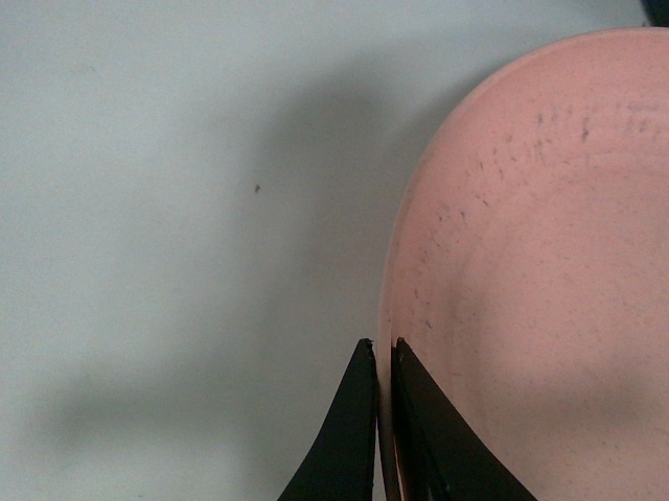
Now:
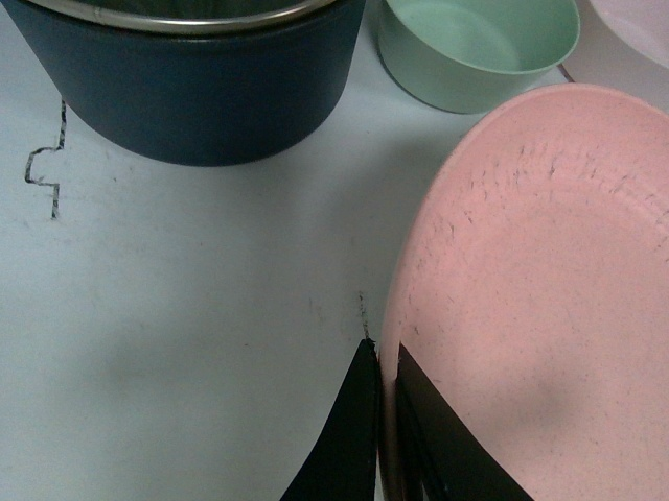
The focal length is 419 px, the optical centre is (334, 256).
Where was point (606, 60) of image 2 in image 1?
out of view
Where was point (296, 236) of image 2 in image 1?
out of view
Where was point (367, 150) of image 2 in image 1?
out of view
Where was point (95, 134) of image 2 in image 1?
out of view
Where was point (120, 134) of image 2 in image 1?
out of view
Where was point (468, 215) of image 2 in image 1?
moved
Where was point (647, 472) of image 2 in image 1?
out of view
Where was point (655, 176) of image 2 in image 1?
out of view
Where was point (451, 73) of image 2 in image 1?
out of view
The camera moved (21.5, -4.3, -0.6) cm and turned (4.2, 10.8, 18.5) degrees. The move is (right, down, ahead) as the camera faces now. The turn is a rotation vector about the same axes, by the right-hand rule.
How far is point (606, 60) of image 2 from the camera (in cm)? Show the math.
Match in image 1: out of view, so can't triangulate
Depth by eye ≈ 25.2 cm
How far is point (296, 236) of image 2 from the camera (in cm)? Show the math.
Match in image 1: out of view, so can't triangulate
Depth by eye ≈ 20.3 cm
